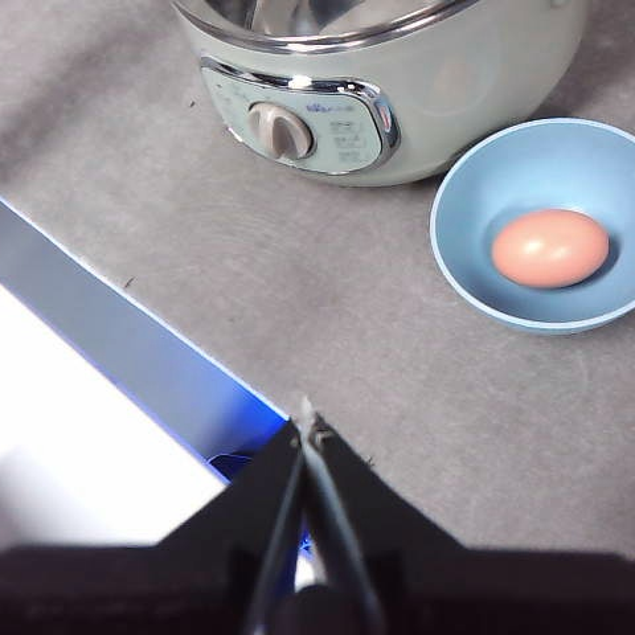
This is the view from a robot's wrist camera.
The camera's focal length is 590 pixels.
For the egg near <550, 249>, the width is 0.042 m.
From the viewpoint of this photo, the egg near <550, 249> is 0.321 m away.
